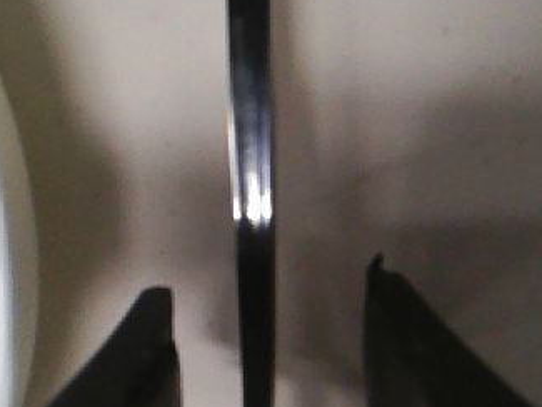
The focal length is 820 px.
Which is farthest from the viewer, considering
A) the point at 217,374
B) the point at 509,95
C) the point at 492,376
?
the point at 217,374

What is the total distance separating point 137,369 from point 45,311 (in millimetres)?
64

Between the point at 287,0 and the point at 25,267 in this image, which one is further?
the point at 25,267

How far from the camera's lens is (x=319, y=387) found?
139 mm

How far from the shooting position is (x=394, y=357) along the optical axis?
94 mm

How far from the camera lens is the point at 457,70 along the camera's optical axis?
11.9 centimetres

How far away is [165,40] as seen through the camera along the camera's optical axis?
128mm

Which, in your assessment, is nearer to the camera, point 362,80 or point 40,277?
point 362,80

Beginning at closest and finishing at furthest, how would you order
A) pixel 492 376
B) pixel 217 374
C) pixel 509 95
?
pixel 492 376
pixel 509 95
pixel 217 374

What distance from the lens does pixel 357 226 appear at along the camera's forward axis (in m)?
0.13

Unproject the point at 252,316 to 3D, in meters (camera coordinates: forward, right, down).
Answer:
(0.133, -0.003, 0.018)

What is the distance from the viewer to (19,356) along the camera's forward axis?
5.80 inches

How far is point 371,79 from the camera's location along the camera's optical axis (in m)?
0.12

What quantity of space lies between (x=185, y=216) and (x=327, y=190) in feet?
0.08

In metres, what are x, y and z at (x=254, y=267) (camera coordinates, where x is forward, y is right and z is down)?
(0.131, -0.003, 0.010)

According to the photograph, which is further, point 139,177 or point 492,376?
point 139,177

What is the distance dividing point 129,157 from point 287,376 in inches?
1.75

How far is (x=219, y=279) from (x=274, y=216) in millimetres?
16

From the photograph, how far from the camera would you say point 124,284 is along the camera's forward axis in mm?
143

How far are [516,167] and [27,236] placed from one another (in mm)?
82

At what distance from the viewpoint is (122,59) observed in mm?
131

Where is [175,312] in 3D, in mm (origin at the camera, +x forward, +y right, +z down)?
(104, -12, 13)
